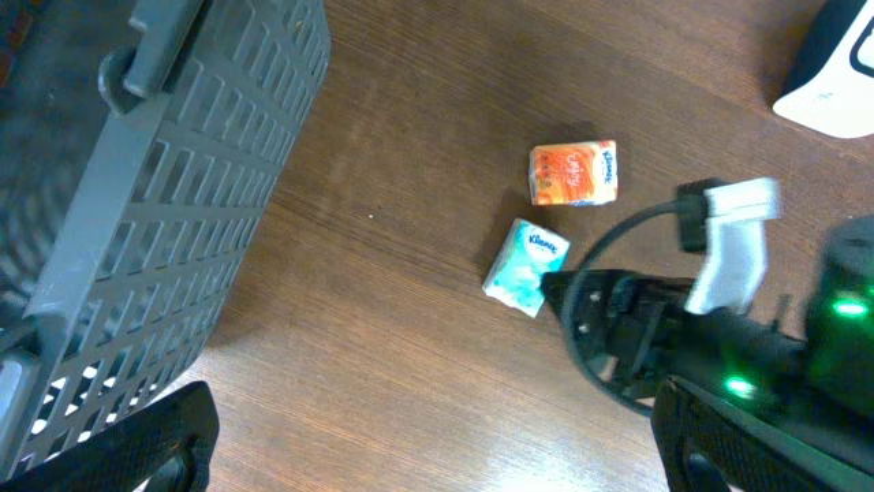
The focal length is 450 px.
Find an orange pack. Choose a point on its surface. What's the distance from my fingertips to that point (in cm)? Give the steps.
Where the fingertips would meet: at (434, 404), depth ≈ 9.5 cm
Orange pack: at (575, 179), depth ≈ 39.6 cm
Ahead = object depth − fingertip depth = 39.6 − 9.5 = 30.1 cm
Right of the fingertips ≈ 12.3 cm
Down from the fingertips ≈ -9.4 cm
Total distance = √(ahead² + right² + down²) = √(30.1² + 12.3² + (-9.4)²) = 33.8 cm
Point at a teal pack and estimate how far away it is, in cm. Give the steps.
Location: (533, 254)
Edges: (508, 305), (544, 230)
Size in the image = √((544 − 508)² + (305 − 230)²) = 83 px
True size ≈ 7.4 cm
Distance from the camera = focal length × true size / size in the image = 450 × 7.4 / 83 = 40.1 cm
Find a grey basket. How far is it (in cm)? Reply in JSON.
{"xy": [107, 330], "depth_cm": 21.6}
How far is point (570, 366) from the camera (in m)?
0.43
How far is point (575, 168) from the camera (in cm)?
39.5
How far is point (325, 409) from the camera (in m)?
0.42
